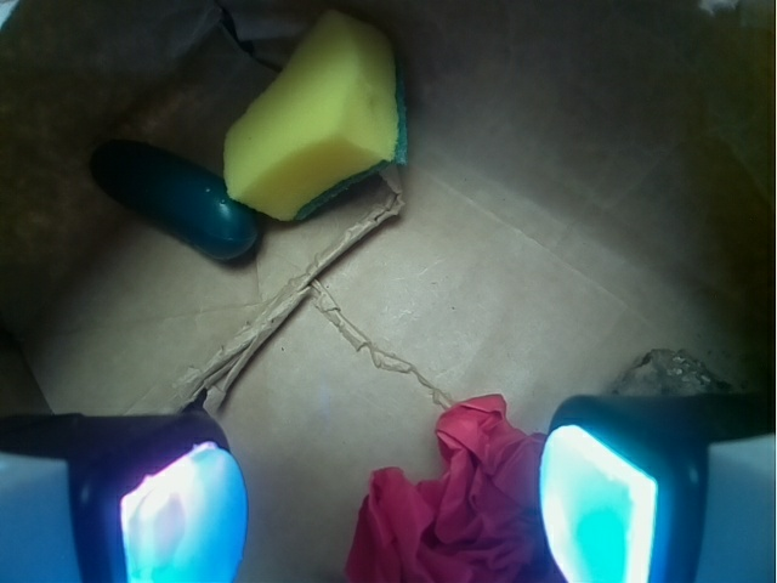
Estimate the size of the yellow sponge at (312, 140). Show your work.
True size ≈ 6.4 cm
Endpoints: (257, 209), (390, 46)
Size in pixels = sqrt((390 - 257)^2 + (209 - 46)^2) = 210 px
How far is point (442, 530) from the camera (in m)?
0.08
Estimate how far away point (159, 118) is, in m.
0.16
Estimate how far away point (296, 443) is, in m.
0.13
